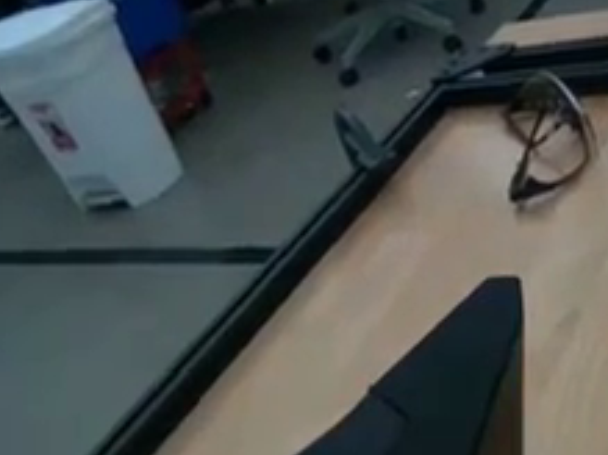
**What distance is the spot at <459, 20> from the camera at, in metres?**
3.25 meters

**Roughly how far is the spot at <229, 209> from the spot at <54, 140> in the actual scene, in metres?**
0.59 meters

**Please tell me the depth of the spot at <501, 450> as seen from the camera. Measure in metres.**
0.08 meters

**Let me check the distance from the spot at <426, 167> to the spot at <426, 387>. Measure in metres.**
0.63 meters

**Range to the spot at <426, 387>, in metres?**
0.08 meters

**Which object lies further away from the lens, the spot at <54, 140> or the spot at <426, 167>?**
the spot at <54, 140>

